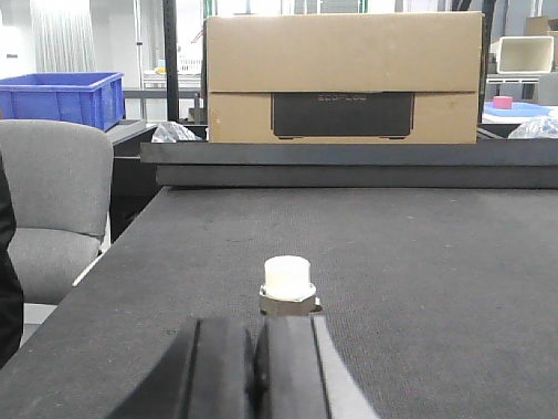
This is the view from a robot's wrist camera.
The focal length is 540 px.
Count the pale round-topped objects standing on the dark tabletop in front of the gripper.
There is one pale round-topped object on the tabletop.
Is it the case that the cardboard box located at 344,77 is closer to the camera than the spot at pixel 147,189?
yes
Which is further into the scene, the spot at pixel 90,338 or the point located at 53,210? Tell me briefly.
I think the point located at 53,210.
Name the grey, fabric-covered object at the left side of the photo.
A grey upholstered chair.
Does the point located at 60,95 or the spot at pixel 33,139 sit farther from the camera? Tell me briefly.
That's the point located at 60,95.
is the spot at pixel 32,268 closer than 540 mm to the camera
no
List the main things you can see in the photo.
A dark tabletop with a small pale round object on it, a cardboard box, a blue plastic bin, a grey chair and some clear plastic bags are in view.
